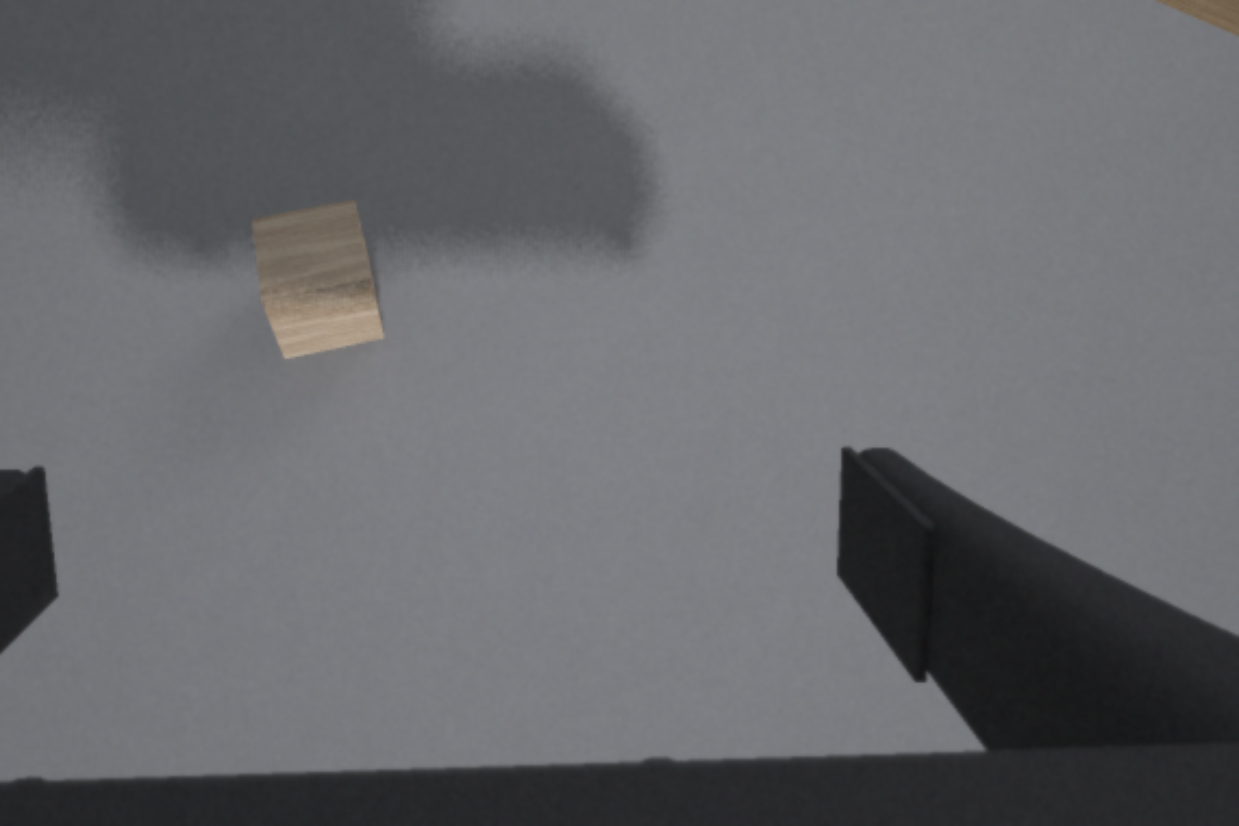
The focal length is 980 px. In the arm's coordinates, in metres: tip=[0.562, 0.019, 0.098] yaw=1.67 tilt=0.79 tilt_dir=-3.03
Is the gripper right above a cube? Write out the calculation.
Cube: at (316, 279)
Spot straight below the gripper: (485, 705)
Gap right in the image: about -0.041 m
Gap up in the image: about 0.095 m
Image right, in the arm's axes = (cos(yaw), sin(yaw)) = (cos(1.67), sin(1.67)) = (-0.099, 0.995)
Image up, in the arm's axes = (-sin(yaw), cos(yaw)) = (-0.995, -0.099)
Move = gap right * image right + gap up * image up = -0.041 * (-0.099, 0.995) + 0.095 * (-0.995, -0.099) = (-0.090, -0.050) m
Goal = tip + move = (0.562, 0.019) + (-0.090, -0.050) = (0.472, -0.031) m
Length of the move = sqrt((-0.090)^2 + (-0.050)^2) = 0.103 m
Lined up (within 0.02 m)? 0.103 >= 0.02, so no
